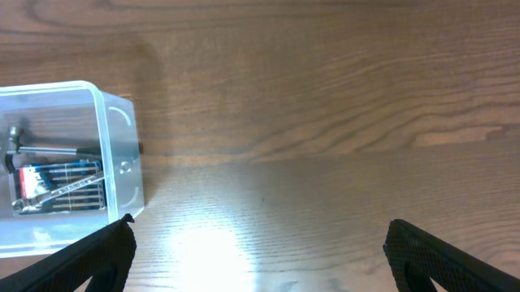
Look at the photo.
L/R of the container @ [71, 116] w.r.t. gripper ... Left.
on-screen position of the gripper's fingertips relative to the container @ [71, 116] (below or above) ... Below.
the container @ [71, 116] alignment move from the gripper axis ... Left 0.273m and down 0.048m.
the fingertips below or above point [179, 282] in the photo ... Above.
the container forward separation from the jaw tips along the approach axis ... 0.289m.
